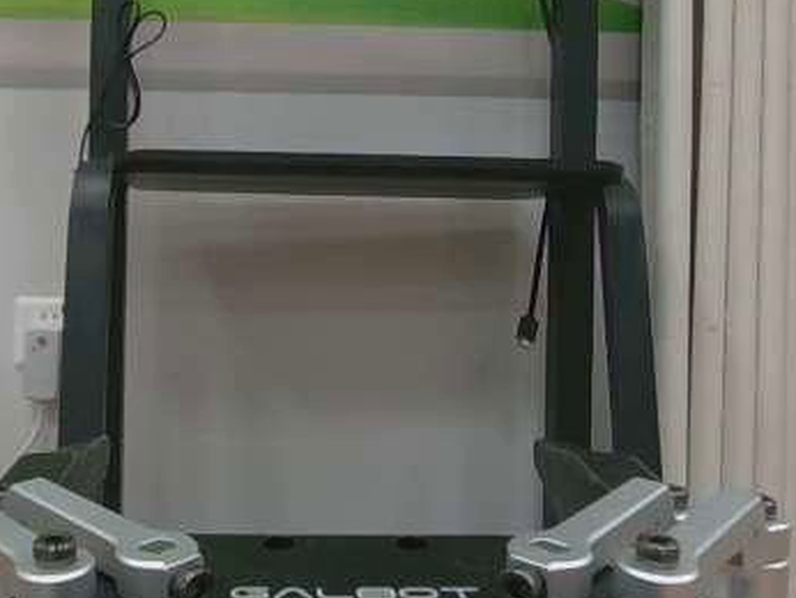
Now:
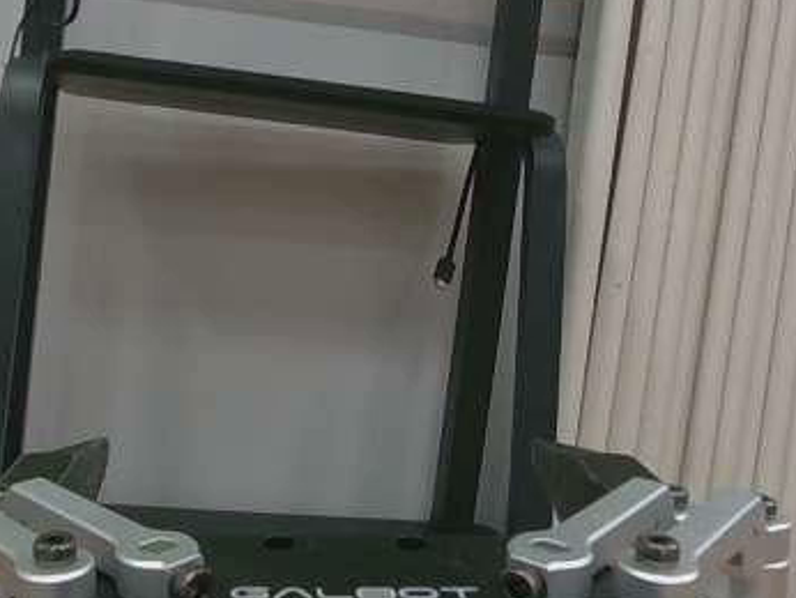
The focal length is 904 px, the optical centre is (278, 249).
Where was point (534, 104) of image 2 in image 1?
[601, 153]
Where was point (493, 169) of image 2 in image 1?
[567, 221]
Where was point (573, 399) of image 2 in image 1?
[678, 444]
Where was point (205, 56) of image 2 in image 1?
[267, 139]
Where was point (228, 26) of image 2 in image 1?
[287, 107]
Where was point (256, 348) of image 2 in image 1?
[344, 423]
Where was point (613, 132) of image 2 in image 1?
[686, 171]
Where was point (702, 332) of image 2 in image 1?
out of view
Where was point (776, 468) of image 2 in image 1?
out of view
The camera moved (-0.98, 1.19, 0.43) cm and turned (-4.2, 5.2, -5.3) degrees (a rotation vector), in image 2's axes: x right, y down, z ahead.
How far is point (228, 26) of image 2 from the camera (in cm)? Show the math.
Same point in image 1: (287, 107)
Lens distortion: small
With the camera's turn undone = (287, 107) rotated by (4.2, -5.2, 5.3) degrees = (221, 35)
Disparity in y = 35 - 26 = 9 px, too small to triangulate
Depth by eye ≈ 109.5 cm
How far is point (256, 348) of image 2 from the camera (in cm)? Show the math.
Same point in image 1: (344, 423)
Lens distortion: small
With the camera's turn undone = (344, 423) rotated by (4.2, -5.2, 5.3) degrees = (249, 356)
Disparity in y = 356 - 348 = 8 px, too small to triangulate
Depth by eye ≈ 113.4 cm
